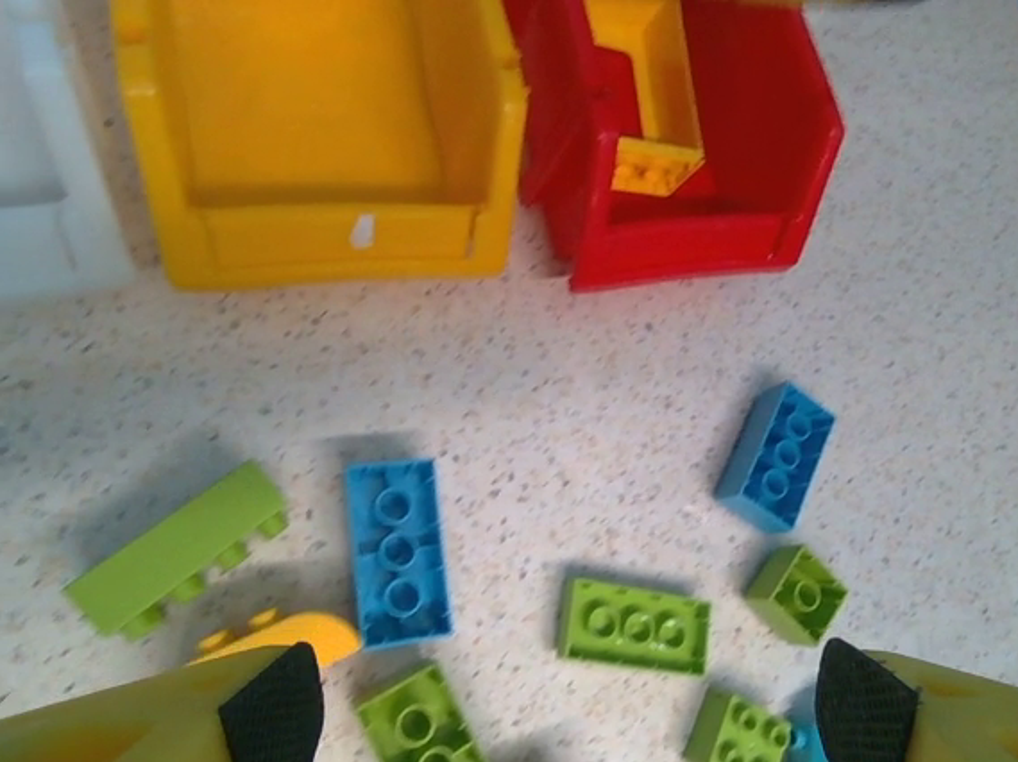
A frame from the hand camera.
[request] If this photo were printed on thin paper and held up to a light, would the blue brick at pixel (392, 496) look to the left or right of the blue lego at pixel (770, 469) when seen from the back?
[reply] right
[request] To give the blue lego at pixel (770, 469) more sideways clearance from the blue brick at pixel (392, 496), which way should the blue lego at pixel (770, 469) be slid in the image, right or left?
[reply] right
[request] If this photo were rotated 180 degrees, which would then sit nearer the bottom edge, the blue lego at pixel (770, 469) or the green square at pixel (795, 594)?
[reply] the blue lego
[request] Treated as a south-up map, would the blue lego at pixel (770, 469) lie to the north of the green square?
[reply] no
